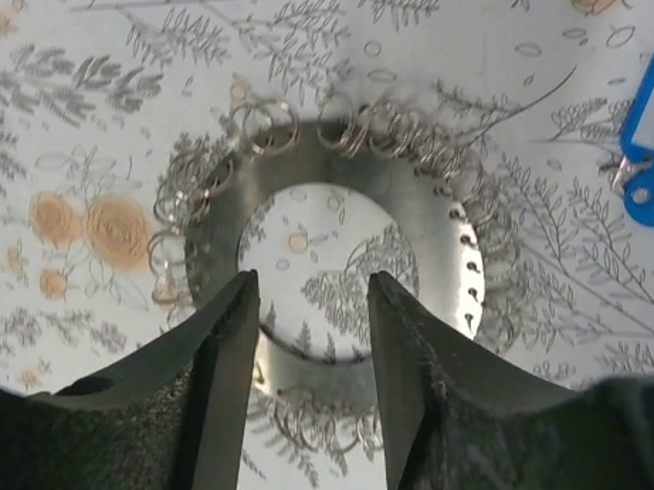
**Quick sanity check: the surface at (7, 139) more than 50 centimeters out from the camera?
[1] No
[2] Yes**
[1]

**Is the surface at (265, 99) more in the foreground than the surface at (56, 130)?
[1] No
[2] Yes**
[2]

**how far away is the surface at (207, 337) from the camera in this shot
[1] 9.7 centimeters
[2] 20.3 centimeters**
[1]

